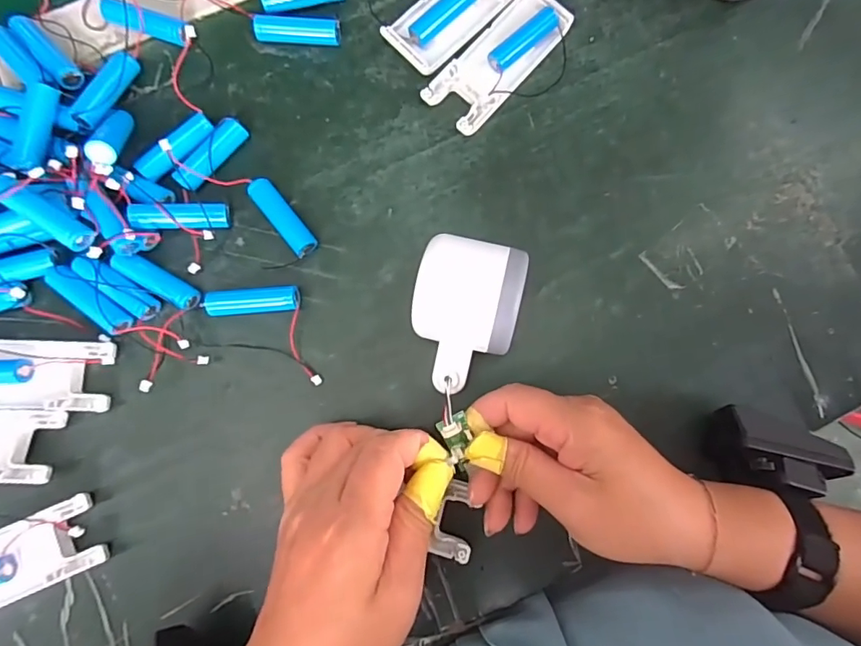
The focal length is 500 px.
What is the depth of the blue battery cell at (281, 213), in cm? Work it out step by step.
Edge pixels: (252, 180), (310, 252)
Real size ≈ 5.6 cm
Apparent size = √((310 − 252)² + (252 − 180)²) = 92 px
Depth = focal length × real size ÷ apparent size = 500 × 5.6 ÷ 92 = 30.4 cm
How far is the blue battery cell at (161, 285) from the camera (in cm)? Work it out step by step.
Edge pixels: (112, 255), (197, 304)
Real size ≈ 5.7 cm
Apparent size = √((197 − 112)² + (304 − 255)²) = 98 px
Depth = focal length × real size ÷ apparent size = 500 × 5.7 ÷ 98 = 29.1 cm
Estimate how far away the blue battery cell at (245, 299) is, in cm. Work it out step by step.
Edge pixels: (201, 305), (299, 298)
Real size ≈ 5.8 cm
Apparent size = √((299 − 201)² + (305 − 298)²) = 98 px
Depth = focal length × real size ÷ apparent size = 500 × 5.8 ÷ 98 = 29.6 cm
